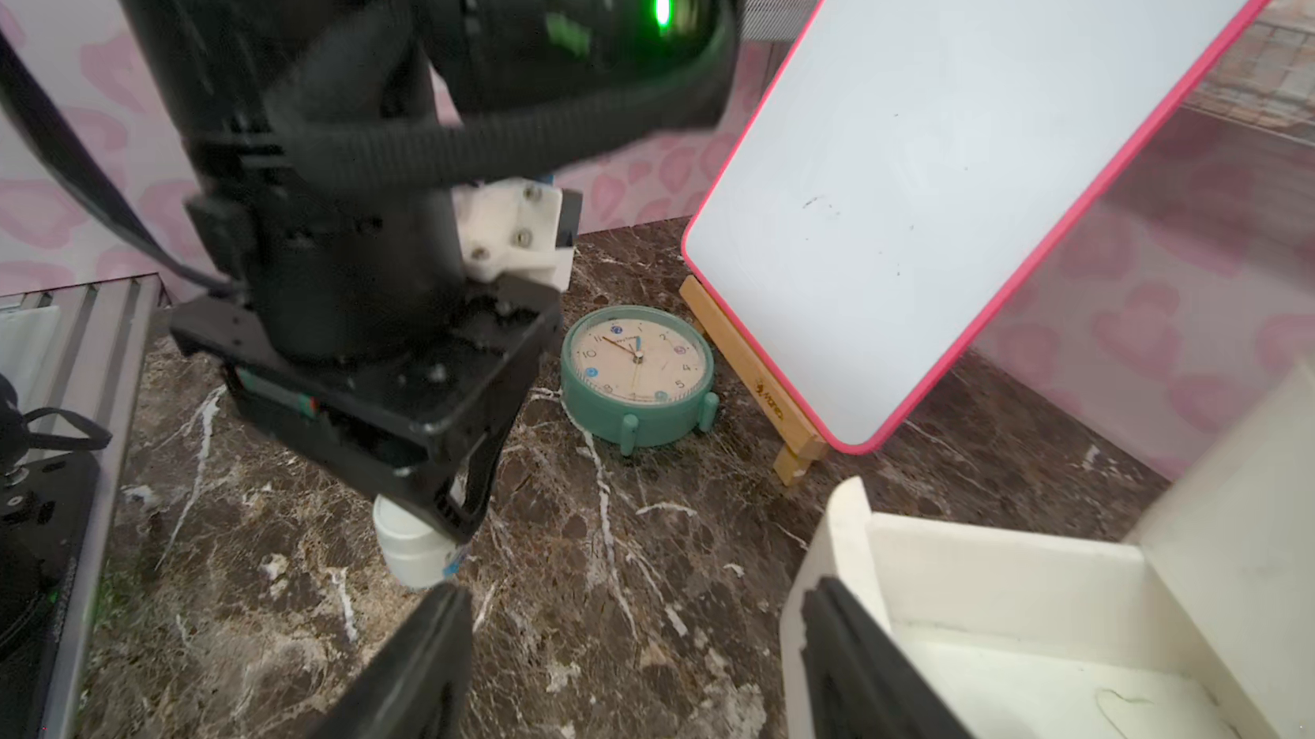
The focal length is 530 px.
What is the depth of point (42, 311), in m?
0.442
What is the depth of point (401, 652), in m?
0.075
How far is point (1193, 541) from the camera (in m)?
0.175
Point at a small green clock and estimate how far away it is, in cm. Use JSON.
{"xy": [639, 373], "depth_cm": 42.1}
